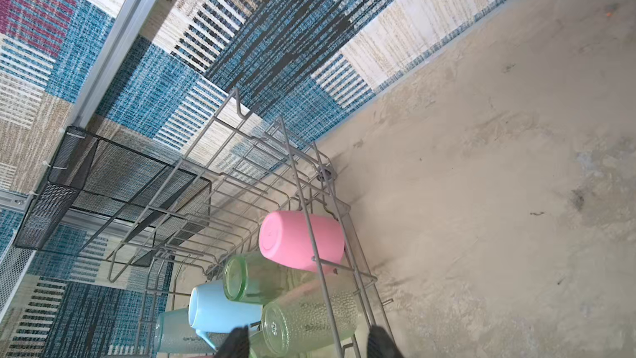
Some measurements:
Reading the image line by line, starting at the top like a page of text, which of the yellow-green dimpled plastic tumbler seen at [297, 328] or the cup seen at [285, 245] comes later?
the yellow-green dimpled plastic tumbler
Calling sorted(objects, key=lambda o: o.y) on pixel coordinates with y pointing down, which is first, the yellow-green dimpled plastic tumbler seen at [297, 328] or the cup seen at [285, 245]?
the cup
